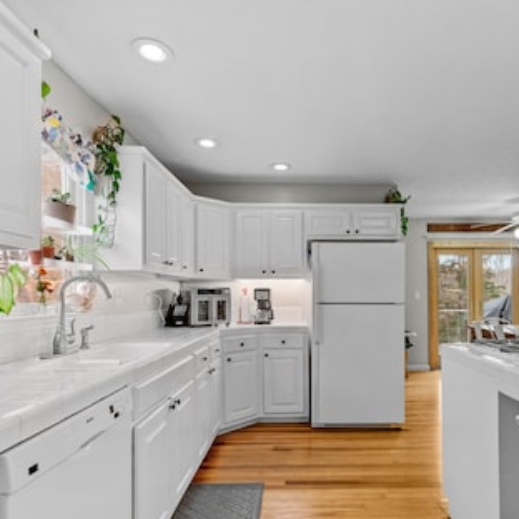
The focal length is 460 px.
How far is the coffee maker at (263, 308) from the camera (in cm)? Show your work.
Opposite edges: (263, 287), (264, 324)
Physical size: about 37.0 cm
Size in the image = sqrt((264 - 263)^2 + (324 - 287)^2) = 37 px
Distance = focal length * physical size / size in the image = 460 * 37.0 / 37 = 460.0 cm
